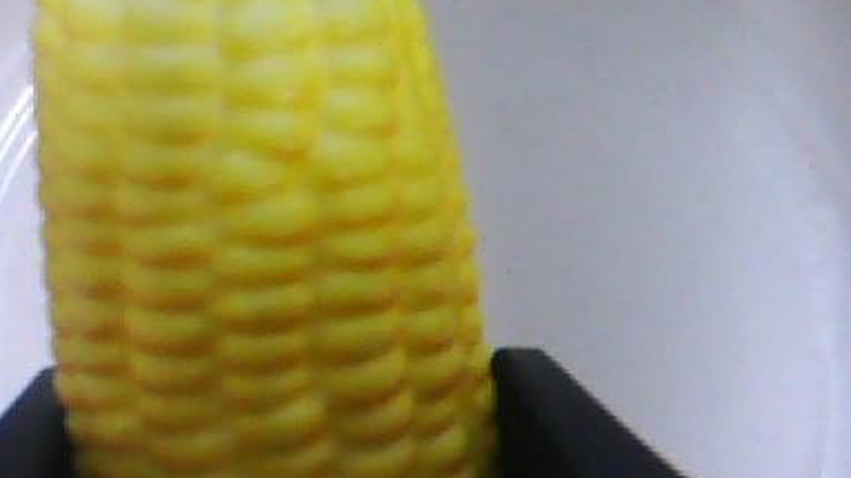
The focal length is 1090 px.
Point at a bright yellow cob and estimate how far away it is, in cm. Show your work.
Location: (258, 245)
Endpoints: (45, 230), (460, 180)
Apparent size = √((460 − 45)² + (230 − 180)²) = 418 px
Physical size ≈ 3.8 cm
Depth = focal length × physical size ÷ apparent size = 1090 × 3.8 ÷ 418 = 9.9 cm
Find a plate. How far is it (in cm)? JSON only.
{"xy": [743, 147], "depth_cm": 16.0}
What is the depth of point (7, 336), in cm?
19.5
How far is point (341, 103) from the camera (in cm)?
9.4
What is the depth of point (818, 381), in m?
0.160
